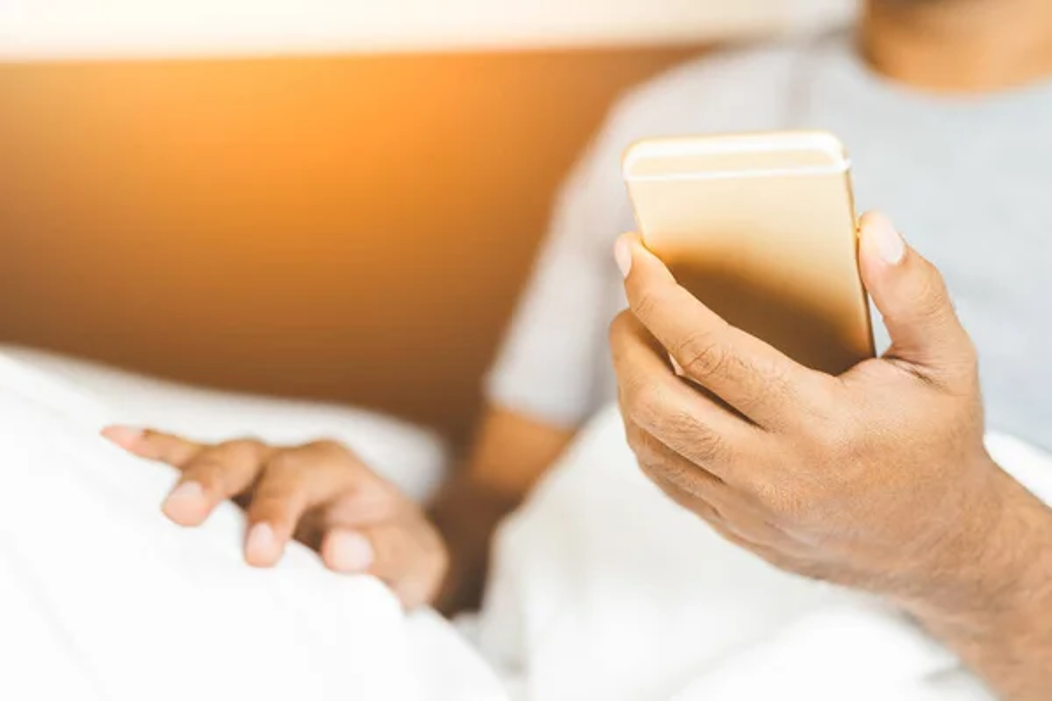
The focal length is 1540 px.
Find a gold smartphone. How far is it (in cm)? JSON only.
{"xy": [761, 235], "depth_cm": 46.0}
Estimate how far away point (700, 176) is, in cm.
45.0
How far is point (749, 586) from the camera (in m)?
0.59
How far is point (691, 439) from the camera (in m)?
0.47
